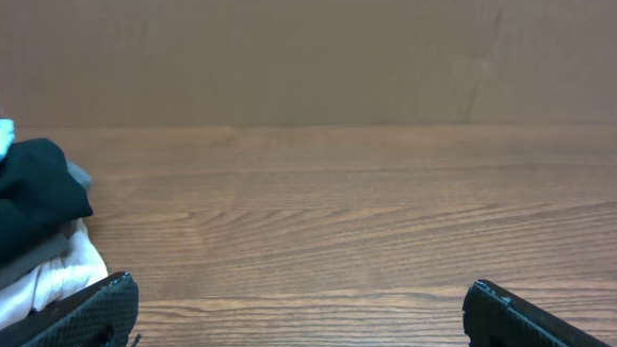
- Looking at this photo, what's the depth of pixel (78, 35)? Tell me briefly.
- 50.5 centimeters, roughly.
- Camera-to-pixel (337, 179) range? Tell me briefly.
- Depth: 46.5 centimeters.
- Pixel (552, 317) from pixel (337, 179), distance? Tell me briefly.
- About 39.5 centimeters apart.
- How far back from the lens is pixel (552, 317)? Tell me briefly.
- 7.1 centimeters from the camera.
